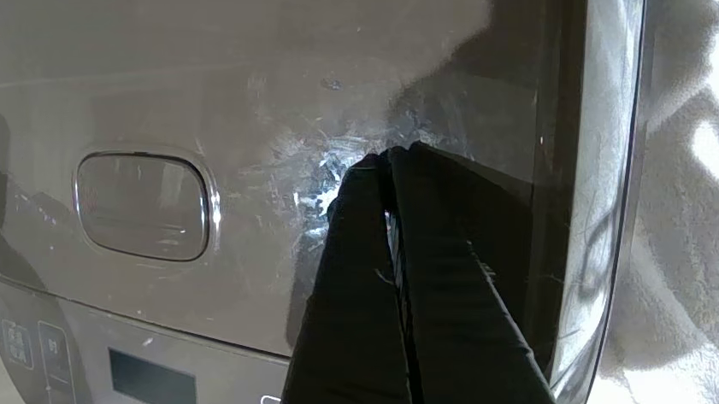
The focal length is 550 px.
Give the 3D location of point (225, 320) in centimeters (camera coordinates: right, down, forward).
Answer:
(-4.0, 3.5, 16.3)

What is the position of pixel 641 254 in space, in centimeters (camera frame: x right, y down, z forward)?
(13.5, 2.5, 26.5)

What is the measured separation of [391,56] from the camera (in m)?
0.13

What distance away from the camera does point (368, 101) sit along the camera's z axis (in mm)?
130

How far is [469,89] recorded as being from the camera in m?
0.12

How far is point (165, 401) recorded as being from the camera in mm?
181

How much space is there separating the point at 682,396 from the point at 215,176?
0.814 ft

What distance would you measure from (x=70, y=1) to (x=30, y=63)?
3.2 centimetres

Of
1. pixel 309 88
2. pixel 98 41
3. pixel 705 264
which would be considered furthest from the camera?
pixel 705 264

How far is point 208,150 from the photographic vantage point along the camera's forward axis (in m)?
0.15

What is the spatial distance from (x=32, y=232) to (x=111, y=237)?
0.05 m

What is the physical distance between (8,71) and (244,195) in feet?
0.38

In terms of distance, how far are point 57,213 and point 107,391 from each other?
2.65 inches

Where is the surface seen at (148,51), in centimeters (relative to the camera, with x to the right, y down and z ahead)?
(-6.3, -4.5, 16.1)

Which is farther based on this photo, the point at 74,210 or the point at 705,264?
the point at 705,264

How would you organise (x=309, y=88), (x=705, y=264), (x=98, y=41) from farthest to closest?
(x=705, y=264), (x=98, y=41), (x=309, y=88)

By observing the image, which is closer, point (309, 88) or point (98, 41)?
point (309, 88)

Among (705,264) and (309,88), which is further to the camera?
(705,264)

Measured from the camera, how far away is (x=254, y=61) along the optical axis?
143 millimetres

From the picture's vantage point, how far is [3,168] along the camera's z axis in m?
0.21

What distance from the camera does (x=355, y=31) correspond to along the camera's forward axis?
12.8 centimetres

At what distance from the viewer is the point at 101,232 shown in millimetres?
185

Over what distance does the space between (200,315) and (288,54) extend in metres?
0.08
